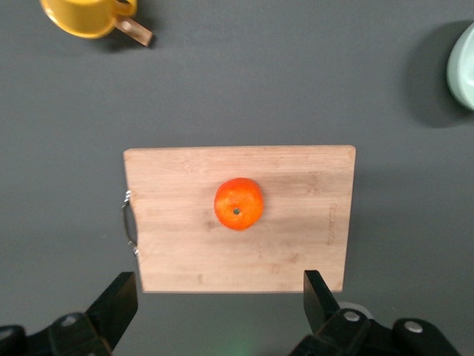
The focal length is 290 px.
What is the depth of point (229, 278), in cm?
46.9
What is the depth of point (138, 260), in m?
0.465
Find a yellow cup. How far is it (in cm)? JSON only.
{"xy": [87, 18], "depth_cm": 30.3}
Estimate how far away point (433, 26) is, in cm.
37.1
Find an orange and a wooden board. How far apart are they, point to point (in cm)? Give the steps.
Orange: at (239, 199), depth ≈ 37.0 cm
Wooden board: at (188, 252), depth ≈ 45.7 cm
Offset across the image ≈ 12.1 cm
Depth offset = 45.7 - 37.0 = 8.7 cm
Total distance = √(offset across the image² + depth offset²) = √(12.1² + 8.7²) = 14.9 cm
